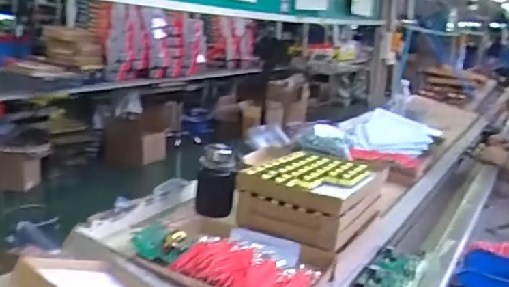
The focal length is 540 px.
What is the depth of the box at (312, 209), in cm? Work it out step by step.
Edge pixels: (236, 182), (380, 212)
Real size ≈ 32.8 cm
Size in pixels = sqrt((380 - 236)^2 + (212 - 182)^2) = 147 px
Distance from the camera = focal length * real size / size in pixels = 540 * 32.8 / 147 = 120.5 cm
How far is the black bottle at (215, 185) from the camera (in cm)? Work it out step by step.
Edge pixels: (221, 143), (212, 217)
Real size ≈ 18.3 cm
Size in pixels = sqrt((221 - 212)^2 + (217 - 143)^2) = 75 px
Distance from the camera = focal length * real size / size in pixels = 540 * 18.3 / 75 = 131.8 cm
